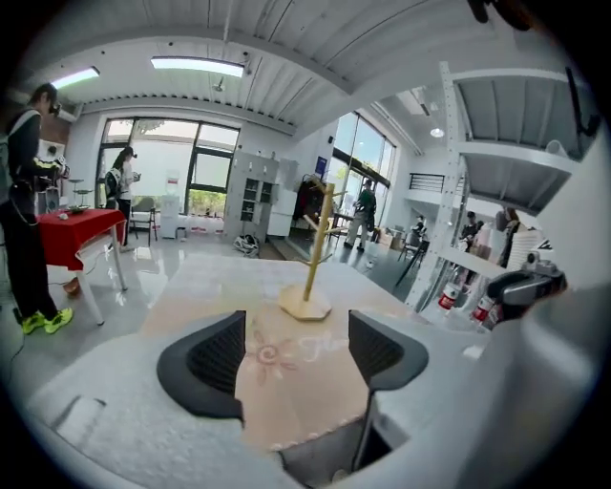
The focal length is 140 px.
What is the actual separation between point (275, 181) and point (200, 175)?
5.684 feet

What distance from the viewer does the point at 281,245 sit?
9.376ft

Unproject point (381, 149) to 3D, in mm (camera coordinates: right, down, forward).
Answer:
(2999, -3575, 4588)

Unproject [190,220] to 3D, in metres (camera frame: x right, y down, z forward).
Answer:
(-2.319, -0.459, 2.517)

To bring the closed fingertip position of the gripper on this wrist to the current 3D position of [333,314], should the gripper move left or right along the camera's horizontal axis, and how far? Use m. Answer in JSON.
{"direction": "right", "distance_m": 0.078}

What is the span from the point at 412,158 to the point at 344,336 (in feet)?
25.080

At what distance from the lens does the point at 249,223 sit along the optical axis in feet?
9.416

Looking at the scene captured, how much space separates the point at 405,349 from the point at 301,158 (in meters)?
3.960

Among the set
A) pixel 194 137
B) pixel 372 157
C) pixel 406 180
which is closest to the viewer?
pixel 194 137

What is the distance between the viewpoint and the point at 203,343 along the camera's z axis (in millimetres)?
47

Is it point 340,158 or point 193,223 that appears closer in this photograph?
point 193,223

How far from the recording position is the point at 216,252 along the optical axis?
2.211 m

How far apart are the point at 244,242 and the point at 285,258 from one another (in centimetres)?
86.0

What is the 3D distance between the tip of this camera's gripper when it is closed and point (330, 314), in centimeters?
31.3

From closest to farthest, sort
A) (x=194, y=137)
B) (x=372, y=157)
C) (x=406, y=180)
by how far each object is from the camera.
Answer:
(x=194, y=137) < (x=372, y=157) < (x=406, y=180)

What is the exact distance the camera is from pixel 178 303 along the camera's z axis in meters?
0.267

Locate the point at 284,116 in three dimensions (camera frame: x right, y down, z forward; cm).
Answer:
(-42.2, -278.8, 256.8)

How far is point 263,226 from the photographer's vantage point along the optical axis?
119.23 inches

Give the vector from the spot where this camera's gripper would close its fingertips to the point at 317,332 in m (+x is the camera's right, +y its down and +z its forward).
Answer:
(0.025, 0.157, 0.193)

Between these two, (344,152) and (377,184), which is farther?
(377,184)

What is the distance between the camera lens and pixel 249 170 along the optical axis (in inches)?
101.46

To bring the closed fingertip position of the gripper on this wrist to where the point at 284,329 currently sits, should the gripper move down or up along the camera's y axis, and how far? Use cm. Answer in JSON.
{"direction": "down", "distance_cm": 14.2}

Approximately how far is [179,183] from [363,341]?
3882mm

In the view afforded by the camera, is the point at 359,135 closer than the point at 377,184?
Yes

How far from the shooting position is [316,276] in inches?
23.42

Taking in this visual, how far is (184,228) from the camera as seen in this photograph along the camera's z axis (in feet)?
8.057

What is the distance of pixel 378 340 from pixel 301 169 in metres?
3.865
